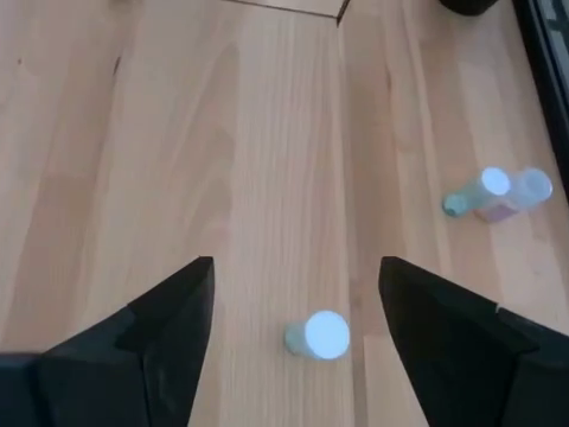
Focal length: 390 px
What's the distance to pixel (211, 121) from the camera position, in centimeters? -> 31.7
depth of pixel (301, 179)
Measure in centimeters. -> 31.6
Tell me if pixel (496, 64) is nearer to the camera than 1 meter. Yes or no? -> Yes.
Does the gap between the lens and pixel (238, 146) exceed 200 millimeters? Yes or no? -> Yes.
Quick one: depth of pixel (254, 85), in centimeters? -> 33.9
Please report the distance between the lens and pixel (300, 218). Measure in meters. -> 0.304
